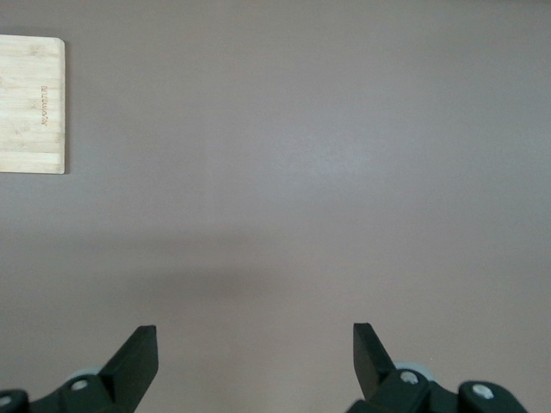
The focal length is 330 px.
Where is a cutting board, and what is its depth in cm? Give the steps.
Pixel: (31, 60)
Edges: (32, 37), (32, 172)
Apparent size = 172 − 37 = 135 px
Real size ≈ 23.7 cm
Distance = focal length × real size ÷ apparent size = 330 × 23.7 ÷ 135 = 57.9 cm
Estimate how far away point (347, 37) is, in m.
0.60
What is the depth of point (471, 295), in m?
0.64
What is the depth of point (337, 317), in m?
0.64
